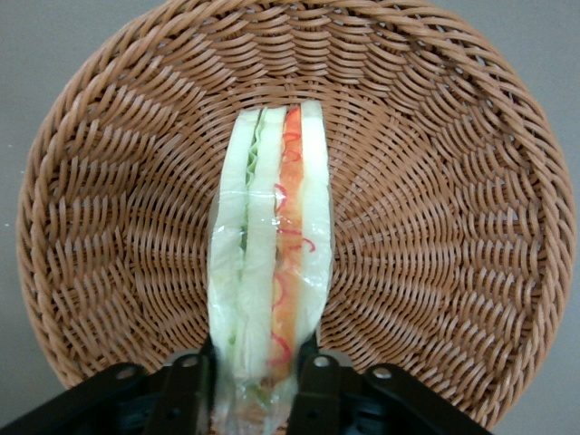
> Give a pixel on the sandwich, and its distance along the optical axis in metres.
(x=268, y=263), 0.14 metres
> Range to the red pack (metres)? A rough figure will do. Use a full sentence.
There isn't a red pack in this view.
